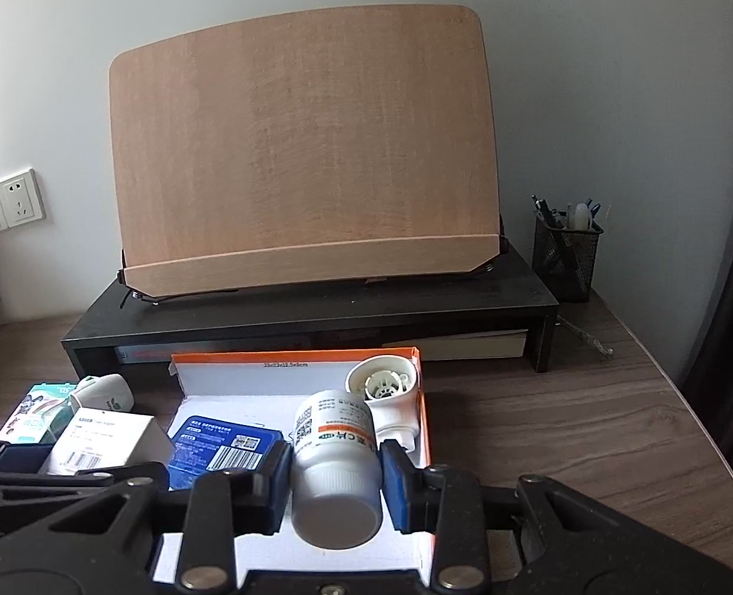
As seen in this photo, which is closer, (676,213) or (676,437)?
(676,437)

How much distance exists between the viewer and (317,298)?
1.348 feet

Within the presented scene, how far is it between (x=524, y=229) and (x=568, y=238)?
0.089 metres

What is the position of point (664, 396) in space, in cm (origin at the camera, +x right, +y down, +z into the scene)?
(30.4, 8.9, 36.1)

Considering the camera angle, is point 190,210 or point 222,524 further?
point 190,210

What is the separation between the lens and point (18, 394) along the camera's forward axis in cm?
42.0

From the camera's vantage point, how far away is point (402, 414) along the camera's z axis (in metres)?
0.316

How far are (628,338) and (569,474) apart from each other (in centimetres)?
23.3

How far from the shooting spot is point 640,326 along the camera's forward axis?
2.138ft

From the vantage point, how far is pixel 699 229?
0.572 meters

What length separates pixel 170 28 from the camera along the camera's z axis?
0.439 metres

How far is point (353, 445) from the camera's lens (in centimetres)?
12.2

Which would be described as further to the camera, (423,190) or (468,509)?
(423,190)

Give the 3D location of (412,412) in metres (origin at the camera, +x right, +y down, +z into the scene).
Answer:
(0.035, 0.085, 0.320)

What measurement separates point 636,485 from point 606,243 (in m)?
0.410

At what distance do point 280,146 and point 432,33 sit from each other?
7.56 inches

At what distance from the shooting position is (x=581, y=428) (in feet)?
1.114

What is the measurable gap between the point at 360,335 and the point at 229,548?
346 millimetres

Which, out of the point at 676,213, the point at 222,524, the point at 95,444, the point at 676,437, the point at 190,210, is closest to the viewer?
the point at 222,524

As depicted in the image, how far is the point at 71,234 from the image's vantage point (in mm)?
552

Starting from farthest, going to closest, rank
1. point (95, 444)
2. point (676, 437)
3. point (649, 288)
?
1. point (649, 288)
2. point (676, 437)
3. point (95, 444)

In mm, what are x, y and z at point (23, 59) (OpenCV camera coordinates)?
(-482, -372, 422)

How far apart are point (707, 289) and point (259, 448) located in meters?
0.786
